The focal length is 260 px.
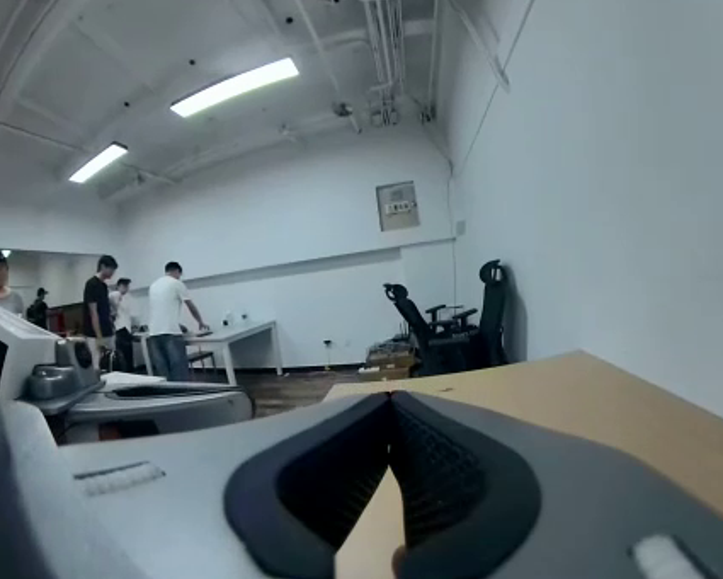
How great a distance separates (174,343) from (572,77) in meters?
3.406

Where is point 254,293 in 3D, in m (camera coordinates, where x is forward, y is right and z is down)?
(3.326, -1.416, 0.067)

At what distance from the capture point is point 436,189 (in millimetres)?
2611

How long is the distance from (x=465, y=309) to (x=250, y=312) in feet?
8.830

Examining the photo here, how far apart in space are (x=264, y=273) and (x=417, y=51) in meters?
2.990

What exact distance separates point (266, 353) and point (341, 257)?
1630 millimetres

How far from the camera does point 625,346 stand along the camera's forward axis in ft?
1.729

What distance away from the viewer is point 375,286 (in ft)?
9.772

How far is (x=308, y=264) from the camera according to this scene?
3.119 m

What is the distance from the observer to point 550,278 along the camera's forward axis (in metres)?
0.959

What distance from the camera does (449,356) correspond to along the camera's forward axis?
1576 millimetres

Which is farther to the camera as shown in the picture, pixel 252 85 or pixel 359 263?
pixel 359 263

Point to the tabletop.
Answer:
(671, 453)

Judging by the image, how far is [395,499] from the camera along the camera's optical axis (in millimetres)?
401

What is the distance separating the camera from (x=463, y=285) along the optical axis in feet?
8.414

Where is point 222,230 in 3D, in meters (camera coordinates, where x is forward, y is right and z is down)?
(3.248, -1.893, -0.761)

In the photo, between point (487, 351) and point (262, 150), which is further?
point (262, 150)

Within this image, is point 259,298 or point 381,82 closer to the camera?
point 381,82
